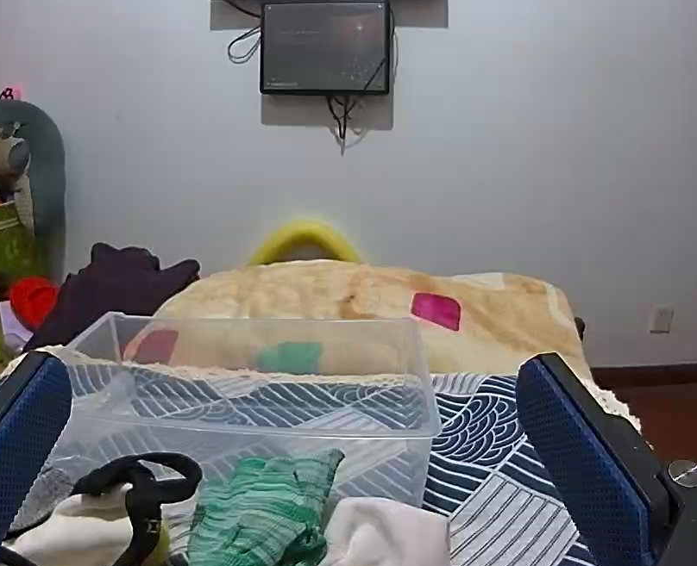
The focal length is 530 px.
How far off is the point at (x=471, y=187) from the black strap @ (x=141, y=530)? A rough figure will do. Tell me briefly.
About 1.5 m apart.
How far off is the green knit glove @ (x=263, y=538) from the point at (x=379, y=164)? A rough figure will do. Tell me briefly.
About 1.5 m apart.
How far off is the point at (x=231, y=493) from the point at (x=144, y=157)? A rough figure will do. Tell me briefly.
About 1.7 m apart.
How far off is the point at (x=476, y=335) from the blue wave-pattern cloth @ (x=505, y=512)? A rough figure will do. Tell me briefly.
About 0.6 m apart.
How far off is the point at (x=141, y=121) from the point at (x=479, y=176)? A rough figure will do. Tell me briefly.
About 1.1 m apart.
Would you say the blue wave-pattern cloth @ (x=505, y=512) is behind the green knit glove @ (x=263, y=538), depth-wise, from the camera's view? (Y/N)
Y
